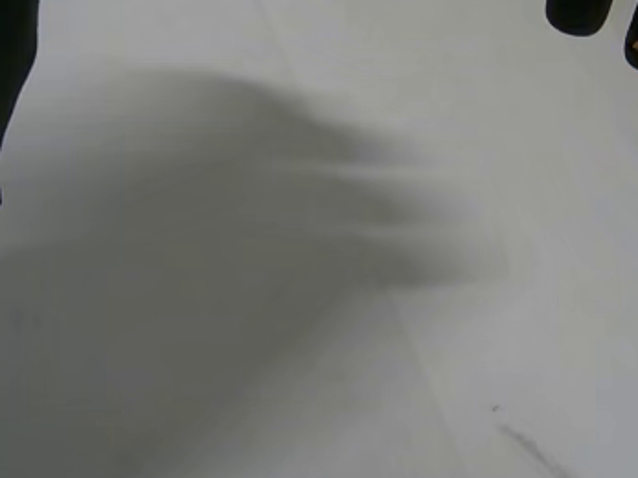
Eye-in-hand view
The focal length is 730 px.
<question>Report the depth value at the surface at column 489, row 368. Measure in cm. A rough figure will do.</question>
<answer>22 cm.</answer>
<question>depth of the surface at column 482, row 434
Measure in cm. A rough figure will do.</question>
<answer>20 cm.</answer>
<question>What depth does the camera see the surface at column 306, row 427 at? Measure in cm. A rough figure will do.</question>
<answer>17 cm.</answer>
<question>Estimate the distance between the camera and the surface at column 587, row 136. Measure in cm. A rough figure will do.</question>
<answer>37 cm.</answer>
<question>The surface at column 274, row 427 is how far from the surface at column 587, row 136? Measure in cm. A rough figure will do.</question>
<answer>27 cm.</answer>
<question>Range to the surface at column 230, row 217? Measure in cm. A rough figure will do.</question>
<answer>19 cm.</answer>
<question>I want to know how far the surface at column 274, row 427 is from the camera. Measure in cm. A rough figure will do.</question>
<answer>16 cm.</answer>
